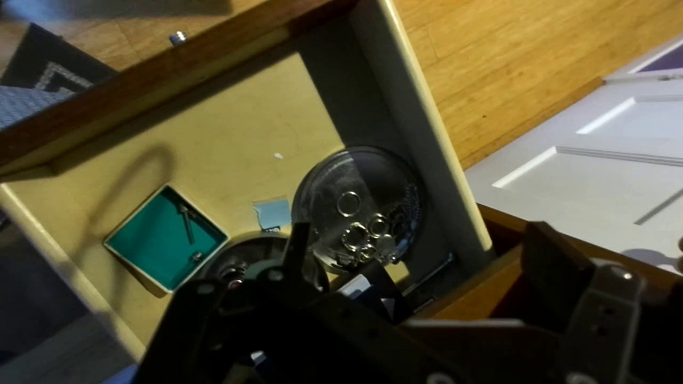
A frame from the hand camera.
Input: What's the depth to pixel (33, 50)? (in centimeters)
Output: around 109.3 centimeters
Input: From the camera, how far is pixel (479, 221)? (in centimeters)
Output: around 34.7 centimeters
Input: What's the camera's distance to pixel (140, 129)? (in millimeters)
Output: around 321 millimeters
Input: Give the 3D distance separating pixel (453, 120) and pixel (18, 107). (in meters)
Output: around 1.362 meters
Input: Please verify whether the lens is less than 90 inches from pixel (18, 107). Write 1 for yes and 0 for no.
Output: 1
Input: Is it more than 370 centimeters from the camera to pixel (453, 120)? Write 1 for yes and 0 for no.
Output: 0
